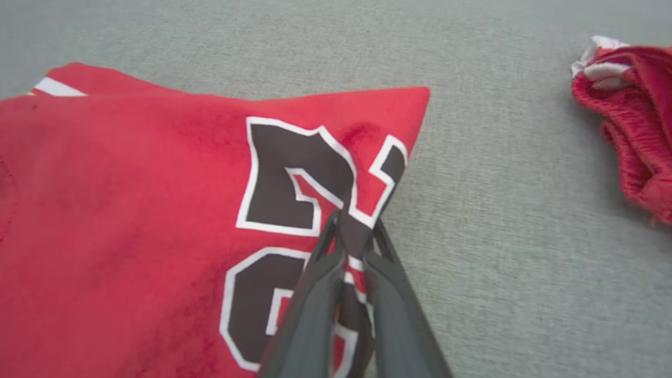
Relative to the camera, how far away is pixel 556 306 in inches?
4.80

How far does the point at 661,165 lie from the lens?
0.121 meters

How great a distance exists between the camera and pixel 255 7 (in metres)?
0.250

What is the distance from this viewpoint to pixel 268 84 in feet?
0.640

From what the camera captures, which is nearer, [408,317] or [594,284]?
[408,317]

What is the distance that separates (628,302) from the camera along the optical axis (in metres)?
0.121

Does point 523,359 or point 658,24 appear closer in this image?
point 523,359

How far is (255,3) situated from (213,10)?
0.118 ft

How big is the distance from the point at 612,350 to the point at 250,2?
1.097 ft

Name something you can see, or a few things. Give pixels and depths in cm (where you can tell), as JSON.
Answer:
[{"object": "jersey", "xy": [116, 219]}, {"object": "red garment", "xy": [665, 132], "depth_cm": 12.7}]

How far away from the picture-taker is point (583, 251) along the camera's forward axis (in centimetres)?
13.2

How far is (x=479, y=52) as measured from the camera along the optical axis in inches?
8.13

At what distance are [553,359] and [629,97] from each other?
0.150 m

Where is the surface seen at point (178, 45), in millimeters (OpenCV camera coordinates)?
(-122, -111, 225)

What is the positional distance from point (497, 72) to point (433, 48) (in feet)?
0.157

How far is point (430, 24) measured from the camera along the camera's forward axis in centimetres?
22.9

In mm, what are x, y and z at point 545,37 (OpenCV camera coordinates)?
(165, -119, 219)

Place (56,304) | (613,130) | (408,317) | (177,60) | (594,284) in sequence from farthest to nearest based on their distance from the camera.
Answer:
(177,60) > (613,130) > (594,284) > (56,304) > (408,317)
